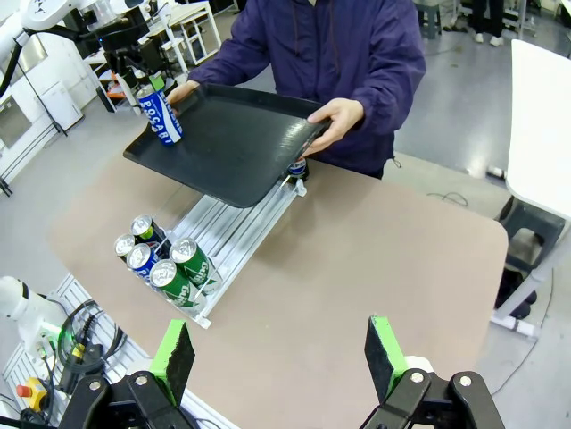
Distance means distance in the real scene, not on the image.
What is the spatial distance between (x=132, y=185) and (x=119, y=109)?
2.907m

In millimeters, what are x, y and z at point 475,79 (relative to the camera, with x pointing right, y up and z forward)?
(1714, 1305, 2401)

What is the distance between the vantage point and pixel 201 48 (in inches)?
130.31

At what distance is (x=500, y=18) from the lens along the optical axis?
249.1 centimetres

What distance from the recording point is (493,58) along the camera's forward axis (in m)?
2.598

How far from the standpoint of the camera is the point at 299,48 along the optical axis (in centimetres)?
67.3

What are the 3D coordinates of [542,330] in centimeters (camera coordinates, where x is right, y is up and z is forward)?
(125.7, -52.6, 117.9)

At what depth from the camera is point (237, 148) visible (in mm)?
603

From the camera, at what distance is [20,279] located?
198.4 cm

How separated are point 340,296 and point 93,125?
12.094 feet

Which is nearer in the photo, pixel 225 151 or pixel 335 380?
pixel 335 380

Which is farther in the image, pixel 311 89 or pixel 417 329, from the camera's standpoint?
pixel 311 89

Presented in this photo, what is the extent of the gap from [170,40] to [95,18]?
2.775 metres

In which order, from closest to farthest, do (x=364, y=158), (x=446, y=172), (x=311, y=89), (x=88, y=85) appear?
(x=311, y=89)
(x=364, y=158)
(x=446, y=172)
(x=88, y=85)

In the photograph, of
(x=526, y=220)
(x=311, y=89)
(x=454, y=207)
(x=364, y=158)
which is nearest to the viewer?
(x=454, y=207)

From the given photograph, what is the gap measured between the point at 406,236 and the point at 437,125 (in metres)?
1.847

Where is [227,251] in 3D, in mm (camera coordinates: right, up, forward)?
(-125, -61, 687)

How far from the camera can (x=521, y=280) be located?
129.5 centimetres

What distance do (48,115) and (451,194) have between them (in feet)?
14.293

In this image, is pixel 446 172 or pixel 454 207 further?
pixel 446 172

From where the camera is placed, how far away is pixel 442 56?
2701mm

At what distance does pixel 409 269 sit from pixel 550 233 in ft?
3.438

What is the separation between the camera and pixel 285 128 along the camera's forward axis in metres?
0.609
